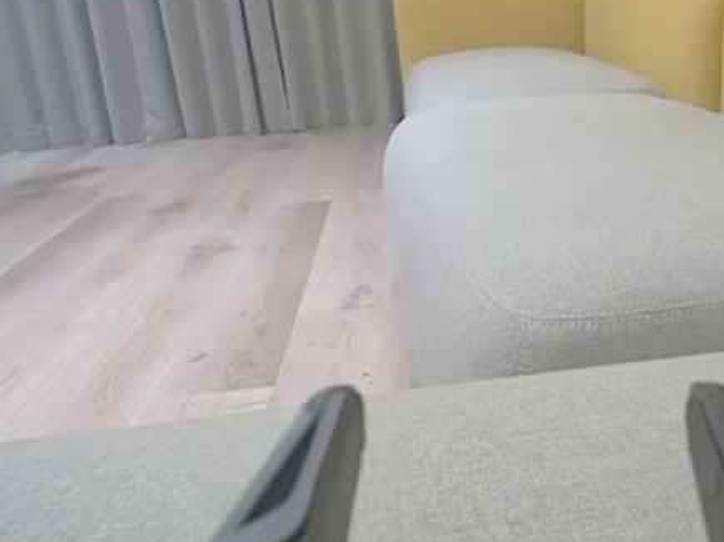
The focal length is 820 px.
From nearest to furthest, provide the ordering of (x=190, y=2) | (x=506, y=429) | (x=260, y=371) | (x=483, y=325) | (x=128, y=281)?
(x=506, y=429) → (x=483, y=325) → (x=260, y=371) → (x=128, y=281) → (x=190, y=2)

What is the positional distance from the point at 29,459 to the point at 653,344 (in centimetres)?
41.3

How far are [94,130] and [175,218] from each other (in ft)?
5.171

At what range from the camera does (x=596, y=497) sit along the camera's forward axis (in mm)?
292

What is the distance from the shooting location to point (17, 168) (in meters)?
3.359

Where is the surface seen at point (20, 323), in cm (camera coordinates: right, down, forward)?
(-65.1, 10.8, 172.1)

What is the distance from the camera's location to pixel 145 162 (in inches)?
129.51

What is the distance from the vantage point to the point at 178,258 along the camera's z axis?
2033 millimetres

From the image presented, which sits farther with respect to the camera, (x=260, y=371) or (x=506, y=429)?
(x=260, y=371)

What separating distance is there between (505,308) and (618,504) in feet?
1.158

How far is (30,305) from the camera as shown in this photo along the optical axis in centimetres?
181.5

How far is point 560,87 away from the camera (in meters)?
1.784

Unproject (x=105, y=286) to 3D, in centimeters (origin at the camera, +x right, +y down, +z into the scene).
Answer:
(-54.1, 4.0, 189.1)

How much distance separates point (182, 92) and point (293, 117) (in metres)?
0.463

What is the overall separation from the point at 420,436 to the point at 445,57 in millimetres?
2418

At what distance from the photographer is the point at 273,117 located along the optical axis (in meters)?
3.723

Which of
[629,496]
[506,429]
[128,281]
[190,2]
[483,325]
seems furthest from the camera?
[190,2]

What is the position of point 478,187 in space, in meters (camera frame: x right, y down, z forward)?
(0.131, -0.094, 0.916)

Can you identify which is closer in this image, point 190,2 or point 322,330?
point 322,330

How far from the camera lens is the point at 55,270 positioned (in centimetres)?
205.7

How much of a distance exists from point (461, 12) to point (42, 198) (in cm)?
148.5

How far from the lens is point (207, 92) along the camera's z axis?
3.699 meters
